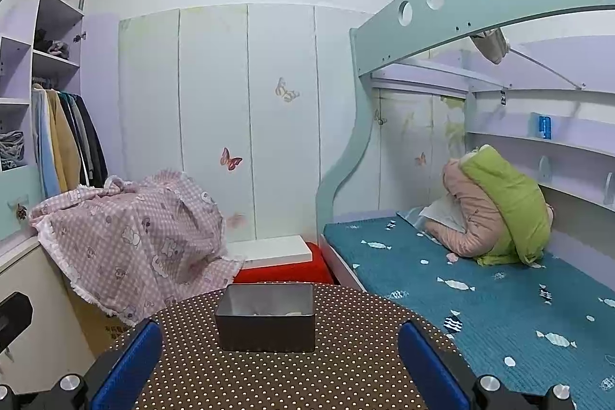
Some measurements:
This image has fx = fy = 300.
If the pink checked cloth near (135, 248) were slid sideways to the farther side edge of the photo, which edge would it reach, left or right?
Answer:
Right
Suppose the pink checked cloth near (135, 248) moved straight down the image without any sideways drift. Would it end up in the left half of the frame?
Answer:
Yes
